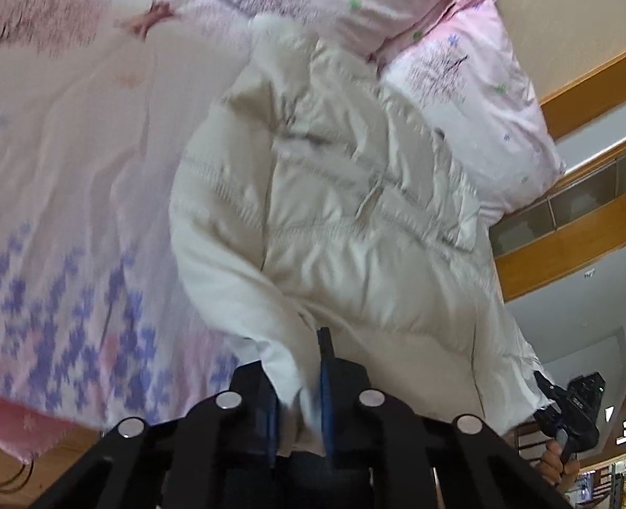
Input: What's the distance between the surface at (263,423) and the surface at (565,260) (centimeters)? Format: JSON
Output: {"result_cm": 215.0}
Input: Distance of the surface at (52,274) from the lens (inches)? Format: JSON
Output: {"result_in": 4.2}
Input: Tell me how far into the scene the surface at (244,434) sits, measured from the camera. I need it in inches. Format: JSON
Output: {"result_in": 2.7}
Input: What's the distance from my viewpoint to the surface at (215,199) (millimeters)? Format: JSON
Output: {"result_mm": 135}
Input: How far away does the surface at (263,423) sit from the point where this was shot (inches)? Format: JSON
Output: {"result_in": 2.9}
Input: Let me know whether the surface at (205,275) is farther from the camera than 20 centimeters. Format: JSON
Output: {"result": false}
